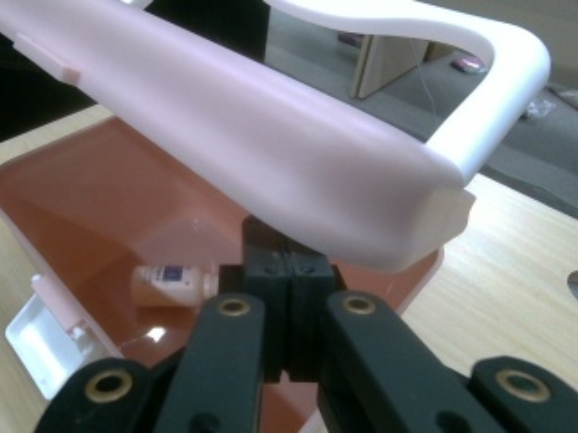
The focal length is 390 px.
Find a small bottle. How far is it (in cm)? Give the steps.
Location: (167, 285)
Opposite edges: (175, 266), (175, 305)
Apparent span = 305 - 266 = 39 px
Physical span ≈ 3.0 cm
Distance from the camera = focal length * physical span / apparent span = 390 * 3.0 / 39 = 30.0 cm
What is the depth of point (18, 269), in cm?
33.3
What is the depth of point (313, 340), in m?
0.08
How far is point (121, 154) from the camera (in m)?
0.28
